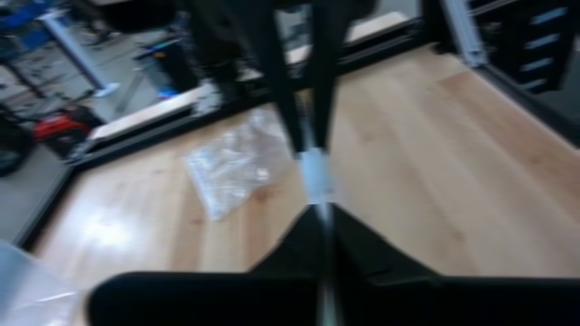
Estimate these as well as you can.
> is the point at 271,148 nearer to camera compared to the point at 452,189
no
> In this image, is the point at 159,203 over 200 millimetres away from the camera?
yes
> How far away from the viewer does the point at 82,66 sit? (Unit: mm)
Roughly 3249 millimetres from the viewpoint.
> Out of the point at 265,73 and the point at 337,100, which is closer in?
The point at 265,73 sits closer.
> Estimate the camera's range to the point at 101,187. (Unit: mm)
Approximately 528 millimetres.
